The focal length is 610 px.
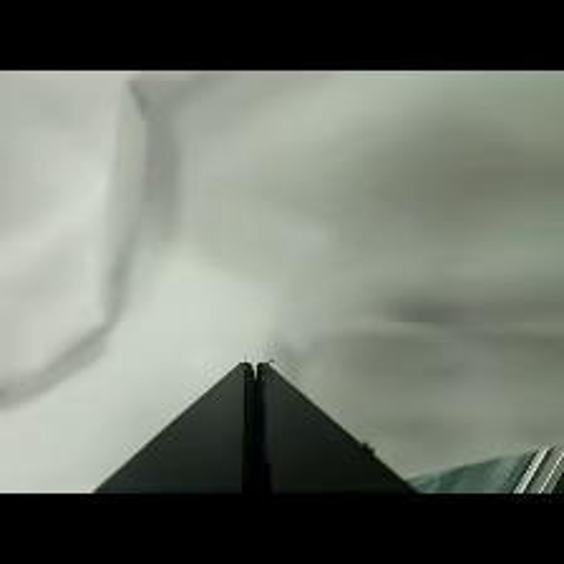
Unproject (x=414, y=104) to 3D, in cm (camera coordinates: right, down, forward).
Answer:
(6.4, -7.9, 25.5)

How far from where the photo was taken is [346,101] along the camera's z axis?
0.240 m

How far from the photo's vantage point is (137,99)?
190mm

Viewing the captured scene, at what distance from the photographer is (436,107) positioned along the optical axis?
0.847ft

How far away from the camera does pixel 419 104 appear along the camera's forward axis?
256mm

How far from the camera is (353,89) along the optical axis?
0.790 ft

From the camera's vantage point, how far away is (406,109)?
25.4 cm

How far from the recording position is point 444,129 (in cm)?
26.2

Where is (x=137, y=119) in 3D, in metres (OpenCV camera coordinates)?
(-0.040, -0.055, 0.192)

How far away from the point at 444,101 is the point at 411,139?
21mm

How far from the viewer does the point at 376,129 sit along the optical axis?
0.251 meters

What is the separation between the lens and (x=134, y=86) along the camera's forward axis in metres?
0.188

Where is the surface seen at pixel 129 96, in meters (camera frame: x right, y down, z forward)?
(-0.041, -0.061, 0.188)
